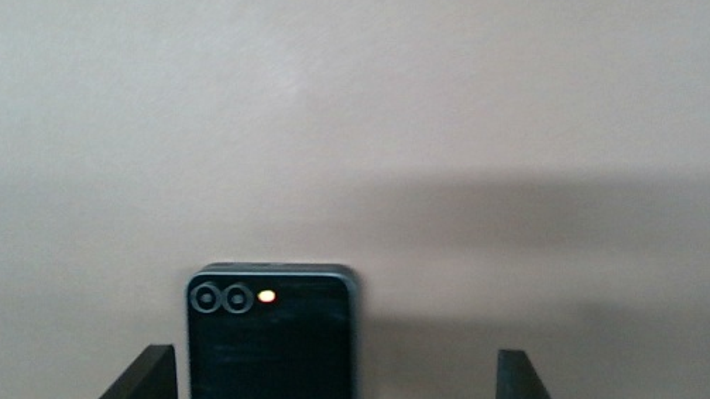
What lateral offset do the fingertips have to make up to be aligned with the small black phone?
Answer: 0.032 m left
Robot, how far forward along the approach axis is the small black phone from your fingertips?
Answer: about 0.060 m
